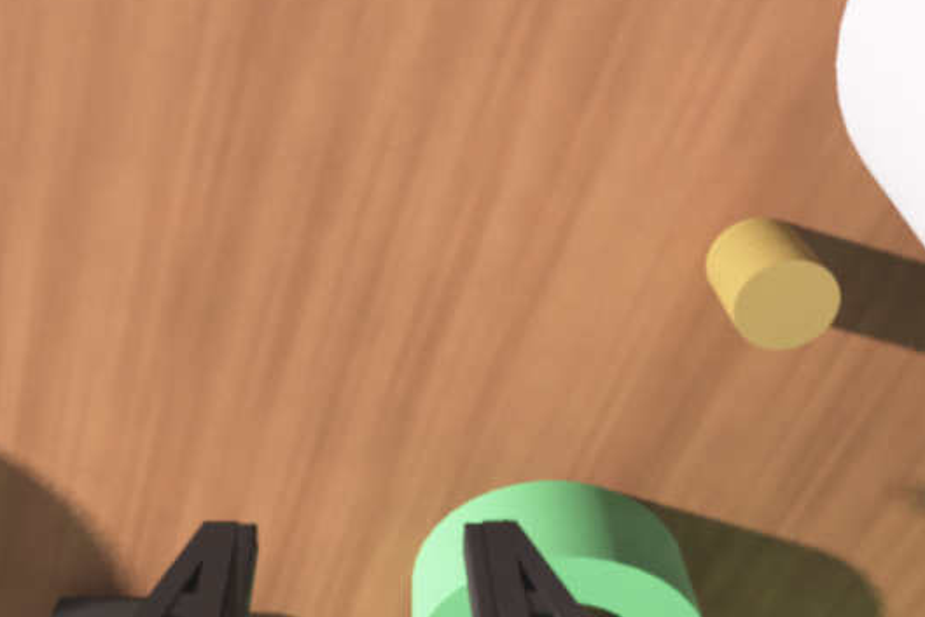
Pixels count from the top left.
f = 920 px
1. Measure how far the cap is from the gripper's fingertips.
Roughly 69mm
2. How much further along its pointing direction must the tool tip go to reach the level of the surface at (166, 397)?
Roughly 54mm
3. How far from the camera would you say the roll of tape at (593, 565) is?
Roughly 152mm
4. how far up or down should you move the gripper, in its own frame, to line up on the roll of tape?
Down by 34mm
5. Along the gripper's pointing direction, how far is the fingertip plane from the surface at (665, 360)?
Roughly 49mm
6. Compute the lateral displacement of the roll of tape from the center of the fingertips.
Right by 38mm
7. Does the end effector need a leftward or rightward shift to align with the surface at (166, 397)?
Left
8. Do we move right or left to line up with the surface at (665, 360)?
Right
